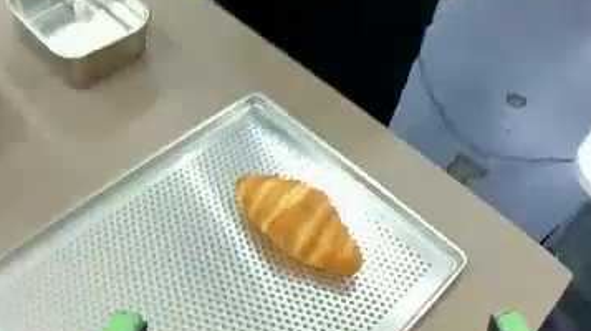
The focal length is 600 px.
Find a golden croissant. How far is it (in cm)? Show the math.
Location: (290, 212)
Edges: (248, 174), (356, 270)
Size in pixels = √((356 - 248)² + (270 - 174)²) = 144 px
Actual size ≈ 13.8 cm
Depth = focal length × actual size / size in pixels = 600 × 13.8 / 144 = 57.5 cm
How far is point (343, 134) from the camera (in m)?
0.676
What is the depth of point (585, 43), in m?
2.465
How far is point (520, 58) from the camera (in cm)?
229.3
